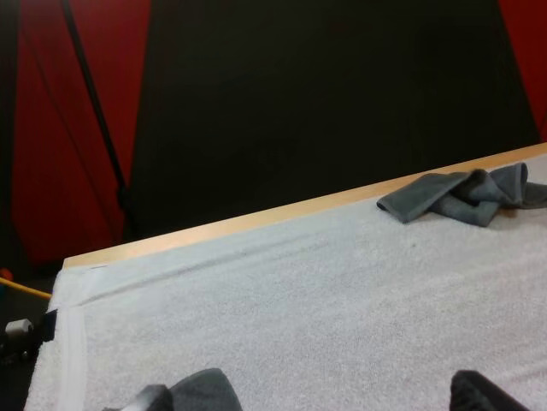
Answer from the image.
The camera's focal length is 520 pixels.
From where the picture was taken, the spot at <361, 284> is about 26.3 inches away.
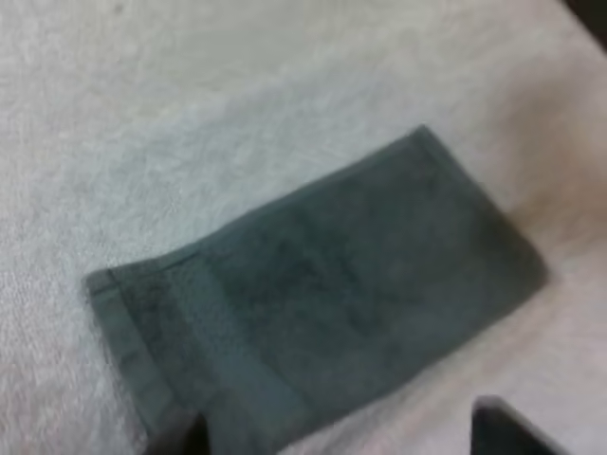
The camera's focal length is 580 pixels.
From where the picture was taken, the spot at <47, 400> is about 11.3 inches away.
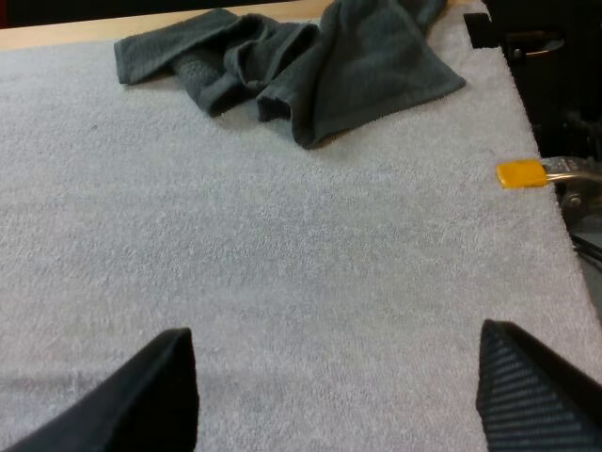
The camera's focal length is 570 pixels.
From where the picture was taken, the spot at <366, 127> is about 20.3 inches away.
